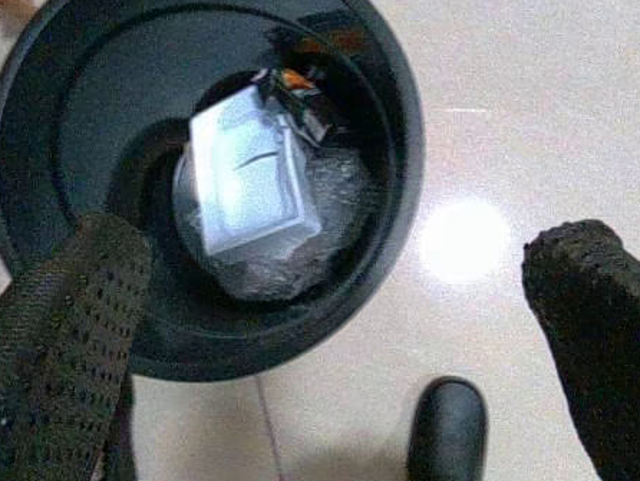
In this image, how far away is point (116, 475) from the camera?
21.17 inches

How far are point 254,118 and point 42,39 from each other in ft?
0.635

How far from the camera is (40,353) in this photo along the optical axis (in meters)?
0.066

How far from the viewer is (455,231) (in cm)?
54.0

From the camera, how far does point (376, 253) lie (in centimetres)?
29.9

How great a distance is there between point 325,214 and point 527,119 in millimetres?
218

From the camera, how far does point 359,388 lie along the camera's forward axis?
546 mm

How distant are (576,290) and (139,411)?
1.793ft

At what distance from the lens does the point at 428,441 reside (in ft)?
1.707

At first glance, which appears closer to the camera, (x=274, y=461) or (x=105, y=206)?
(x=105, y=206)

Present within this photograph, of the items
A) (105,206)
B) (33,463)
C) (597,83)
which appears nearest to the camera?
(33,463)

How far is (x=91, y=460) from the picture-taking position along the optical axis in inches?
3.14

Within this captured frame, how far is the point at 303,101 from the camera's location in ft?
1.517

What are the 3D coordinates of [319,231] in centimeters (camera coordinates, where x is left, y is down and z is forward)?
(0.1, -0.7, 48.0)

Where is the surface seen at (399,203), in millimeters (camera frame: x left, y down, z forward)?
(-40, -19, 293)

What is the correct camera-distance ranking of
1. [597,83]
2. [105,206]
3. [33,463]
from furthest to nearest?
1. [597,83]
2. [105,206]
3. [33,463]

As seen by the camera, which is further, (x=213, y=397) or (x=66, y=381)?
(x=213, y=397)

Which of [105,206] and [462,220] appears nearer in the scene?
[105,206]

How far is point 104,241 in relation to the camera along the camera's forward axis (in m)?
0.086

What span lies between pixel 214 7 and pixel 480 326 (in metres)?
0.352

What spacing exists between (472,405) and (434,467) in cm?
6.2

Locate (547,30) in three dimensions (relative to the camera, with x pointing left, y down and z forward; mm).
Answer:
(-212, -196, 536)

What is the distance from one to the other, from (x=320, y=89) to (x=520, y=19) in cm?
22.2
